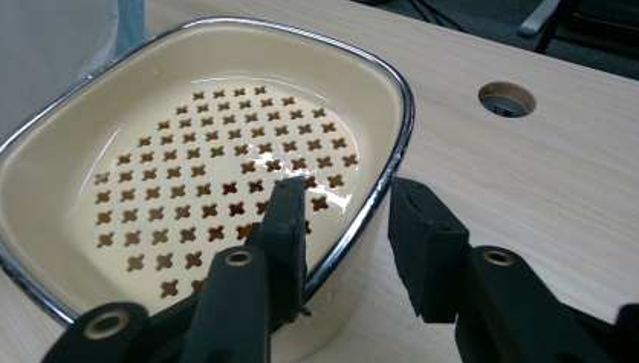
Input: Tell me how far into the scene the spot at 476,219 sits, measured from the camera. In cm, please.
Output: 23.8 centimetres
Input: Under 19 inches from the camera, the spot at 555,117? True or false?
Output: true
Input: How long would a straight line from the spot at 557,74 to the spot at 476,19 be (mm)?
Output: 1424 millimetres
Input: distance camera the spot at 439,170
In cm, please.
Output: 26.5 centimetres
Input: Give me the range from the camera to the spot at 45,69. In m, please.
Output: 0.170 metres
